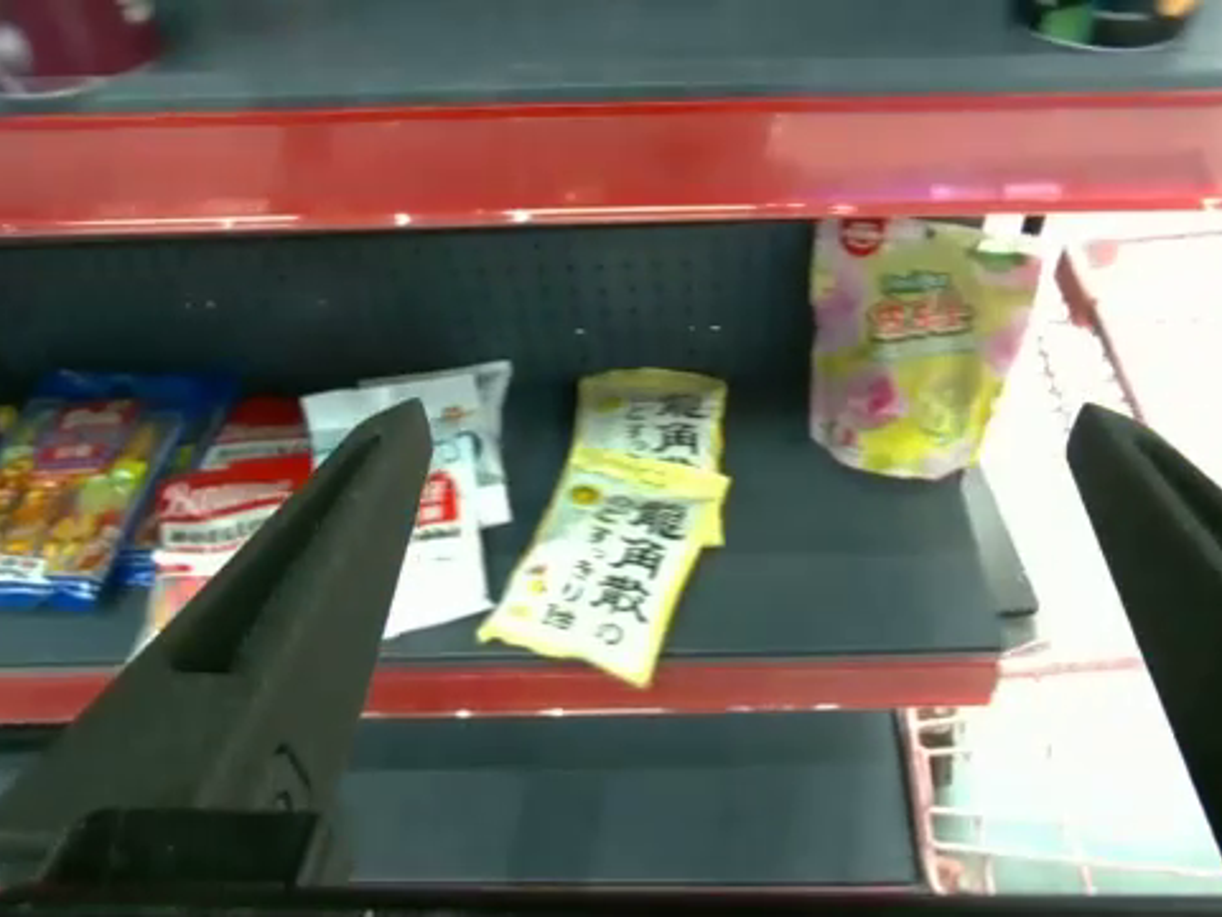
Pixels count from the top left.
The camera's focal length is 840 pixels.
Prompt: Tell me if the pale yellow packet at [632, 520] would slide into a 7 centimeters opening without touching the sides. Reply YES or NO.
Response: NO

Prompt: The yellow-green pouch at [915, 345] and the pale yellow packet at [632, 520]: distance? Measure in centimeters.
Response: About 25.6 centimeters, straight-line.

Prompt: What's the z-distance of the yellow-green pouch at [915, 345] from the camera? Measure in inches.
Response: It's roughly 25.4 inches from the lens.

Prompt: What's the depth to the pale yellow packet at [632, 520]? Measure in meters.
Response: Around 0.653 meters.

